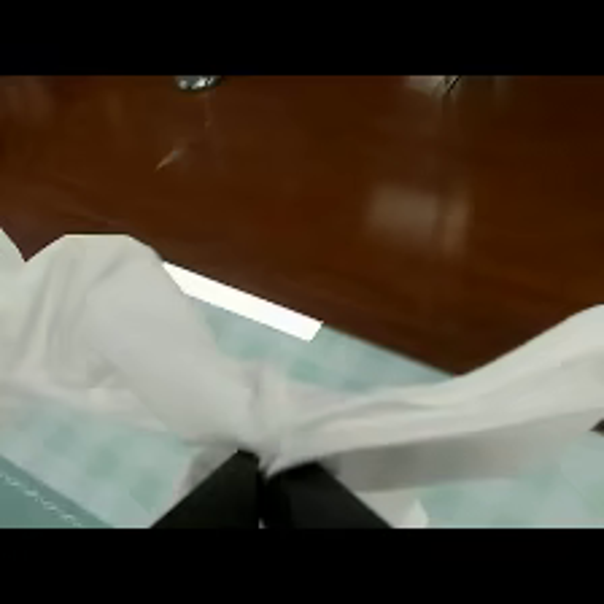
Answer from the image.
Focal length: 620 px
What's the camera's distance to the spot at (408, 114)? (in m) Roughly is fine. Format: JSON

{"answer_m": 1.06}

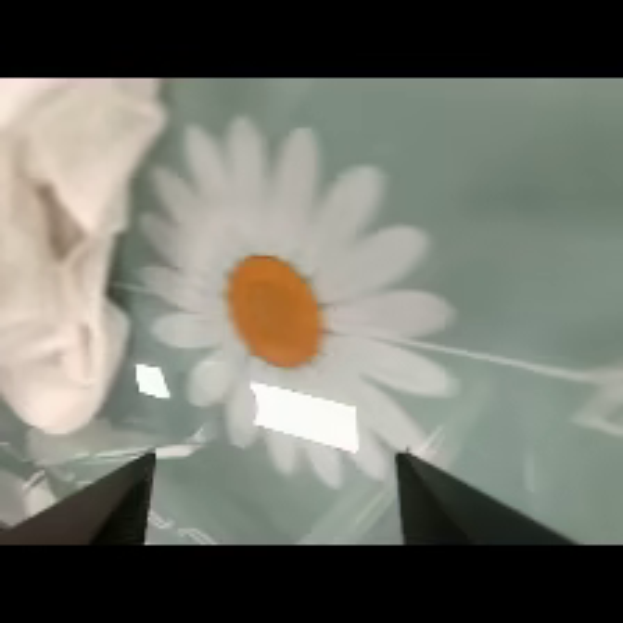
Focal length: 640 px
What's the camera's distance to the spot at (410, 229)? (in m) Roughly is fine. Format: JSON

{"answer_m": 0.17}

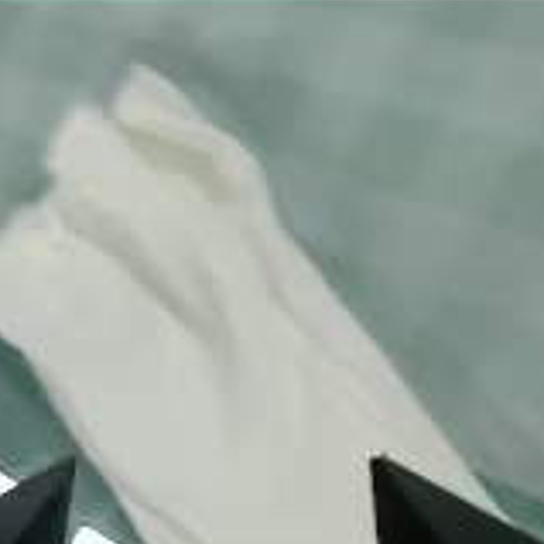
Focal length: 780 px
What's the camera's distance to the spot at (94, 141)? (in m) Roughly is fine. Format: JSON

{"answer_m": 0.45}

